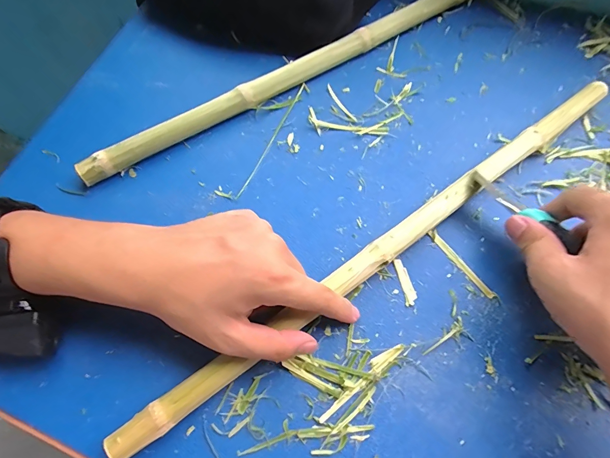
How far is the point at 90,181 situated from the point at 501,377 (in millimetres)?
371

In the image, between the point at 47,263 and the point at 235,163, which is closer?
the point at 47,263

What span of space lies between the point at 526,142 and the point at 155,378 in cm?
36.8

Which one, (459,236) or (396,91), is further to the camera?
(396,91)

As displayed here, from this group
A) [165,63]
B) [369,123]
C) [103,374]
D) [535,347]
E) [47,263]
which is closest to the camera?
[47,263]

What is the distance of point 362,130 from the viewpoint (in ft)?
1.196

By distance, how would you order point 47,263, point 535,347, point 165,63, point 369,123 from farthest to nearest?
point 165,63 > point 369,123 > point 535,347 > point 47,263

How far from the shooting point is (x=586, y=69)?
1.361ft

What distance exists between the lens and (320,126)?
1.194ft

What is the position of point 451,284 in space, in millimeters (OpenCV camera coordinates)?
(116, 45, 295)

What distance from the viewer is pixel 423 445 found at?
241 millimetres

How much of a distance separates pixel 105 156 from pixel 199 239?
0.504 feet

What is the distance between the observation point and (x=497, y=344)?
276 mm

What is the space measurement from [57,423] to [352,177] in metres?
0.306

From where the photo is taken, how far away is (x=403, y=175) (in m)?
0.343

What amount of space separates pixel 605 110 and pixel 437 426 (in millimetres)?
349

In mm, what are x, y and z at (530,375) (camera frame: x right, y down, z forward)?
(161, 106, 267)

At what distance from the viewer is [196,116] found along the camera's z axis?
344 mm

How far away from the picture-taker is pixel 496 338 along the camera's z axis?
0.278 meters

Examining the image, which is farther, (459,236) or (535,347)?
(459,236)

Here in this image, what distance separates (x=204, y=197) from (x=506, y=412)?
28.7 cm

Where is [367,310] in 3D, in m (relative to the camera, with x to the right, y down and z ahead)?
(0.048, 0.064, 0.281)

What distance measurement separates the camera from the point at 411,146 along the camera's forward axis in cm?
35.9
